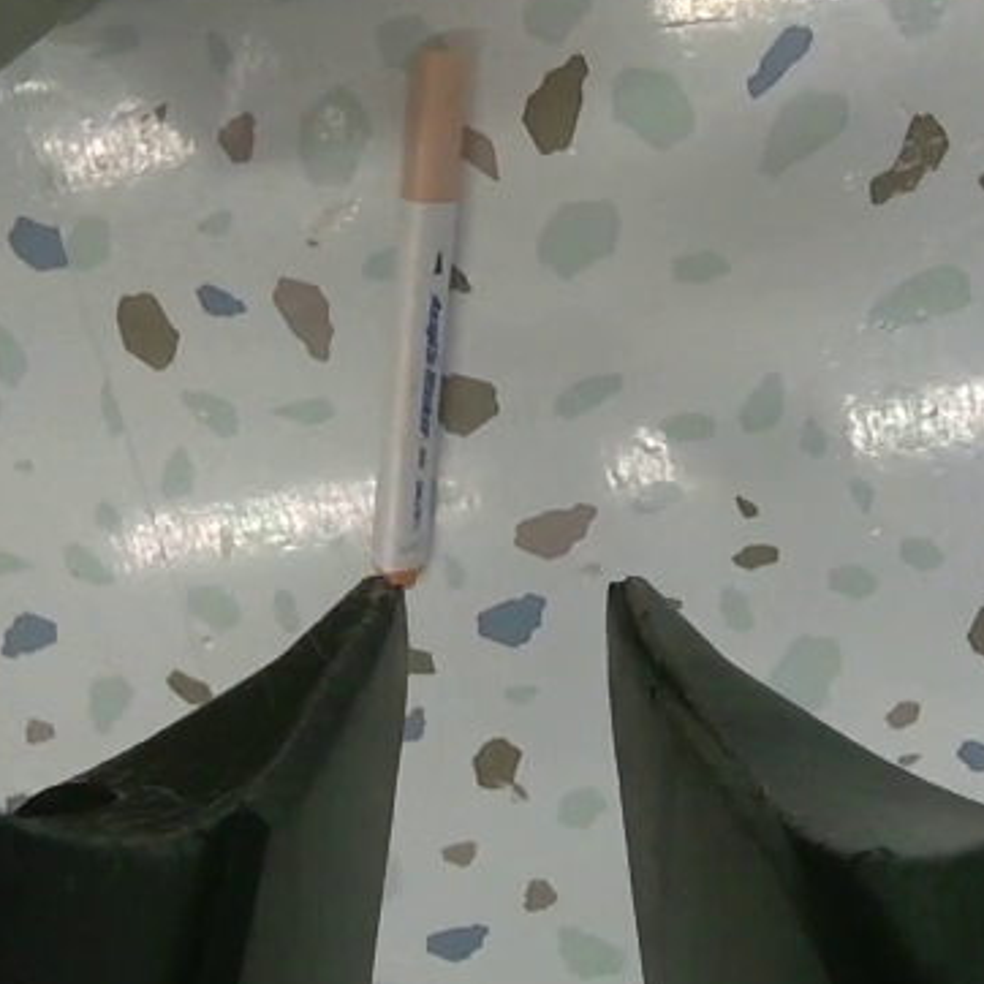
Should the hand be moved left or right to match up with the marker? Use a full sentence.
Relative to my fingers, the marker is on my left.

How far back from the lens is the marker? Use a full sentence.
The estimated depth of the marker from the camera is 22.4 cm.

